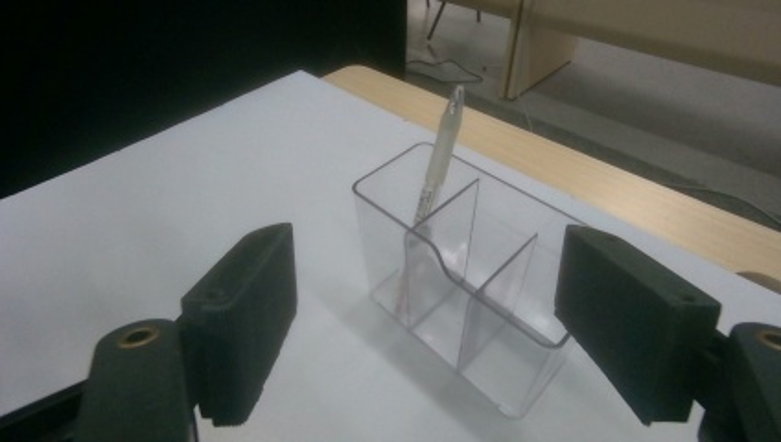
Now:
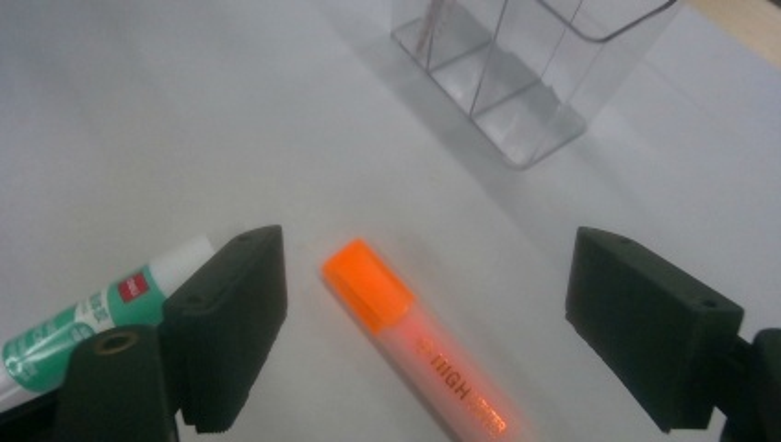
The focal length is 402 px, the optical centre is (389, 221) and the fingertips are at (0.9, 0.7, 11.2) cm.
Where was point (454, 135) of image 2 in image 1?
[447, 392]
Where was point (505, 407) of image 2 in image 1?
out of view
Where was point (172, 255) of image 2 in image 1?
out of view
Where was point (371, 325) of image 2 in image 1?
out of view
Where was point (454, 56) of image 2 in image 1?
[430, 307]
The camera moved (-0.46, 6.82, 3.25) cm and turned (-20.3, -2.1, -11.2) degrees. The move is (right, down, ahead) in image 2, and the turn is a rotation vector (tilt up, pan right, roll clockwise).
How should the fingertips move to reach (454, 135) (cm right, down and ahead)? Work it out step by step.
Same point in image 1: (447, 392)
Lens distortion: small
With the camera's turn undone = (447, 392) rotated by (20.3, 2.1, 11.2) degrees = (438, 250)
Disparity in y = 250 − 135 = 115 px
Pixels from centre = 250 − 221 = 29 px
Depth = (focal length × move down − pixels from centre × move ahead) / disparity = (402 × 6.82 − 29 × 3.25) / 115 = (2741.64 − 94.25) / 115 = 2647.39 / 115 = 23.0 cm
Right of the camera = (x − centre x) × depth / focal length = (454 − 389) × 23.0 / 402 = 3.7 cm
Down from the camera = (y − centre y) × depth / focal length = (135 − 221) × 23.0 / 402 = -4.9 cm
Offset = (right, down, depth) − fingertips = (3.7, -4.9, 23.0) − (0.9, 0.7, 11.2) = (2.8, -5.6, 11.8) cm
Between the fingers? no
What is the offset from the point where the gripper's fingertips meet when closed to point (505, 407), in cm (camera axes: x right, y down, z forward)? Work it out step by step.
Same point in image 1: out of view, so can't triangulate
Estimated depth ≈ 15.4 cm
Right of the camera = (x − centre x) × depth / focal length = (505 − 389) × 15.4 / 402 = 4.4 cm
Down from the camera = (y − centre y) × depth / focal length = (407 − 221) × 15.4 / 402 = 7.1 cm
Offset = (right, down, depth) − fingertips = (4.4, 7.1, 15.4) − (0.9, 0.7, 11.2) = (3.5, 6.4, 4.2) cm
Between the fingers? no
